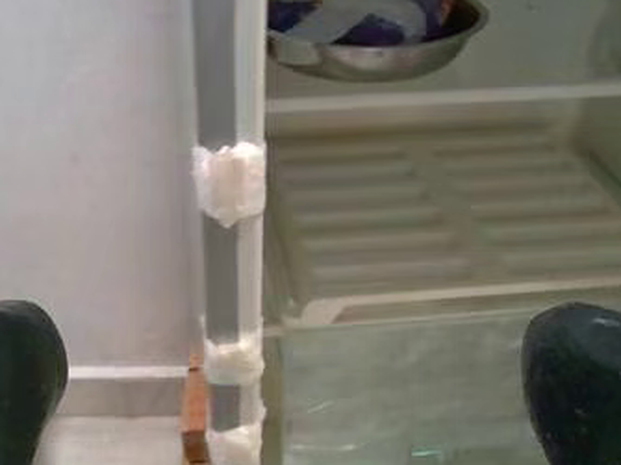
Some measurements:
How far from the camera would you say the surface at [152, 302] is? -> The surface at [152, 302] sits about 37.6 in away.
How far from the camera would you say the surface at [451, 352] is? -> The surface at [451, 352] sits about 23.3 in away.
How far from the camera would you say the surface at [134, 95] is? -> The surface at [134, 95] sits about 32.0 in away.
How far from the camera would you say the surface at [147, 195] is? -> The surface at [147, 195] sits about 34.4 in away.
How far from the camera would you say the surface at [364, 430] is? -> The surface at [364, 430] sits about 24.9 in away.
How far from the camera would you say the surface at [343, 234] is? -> The surface at [343, 234] sits about 23.7 in away.
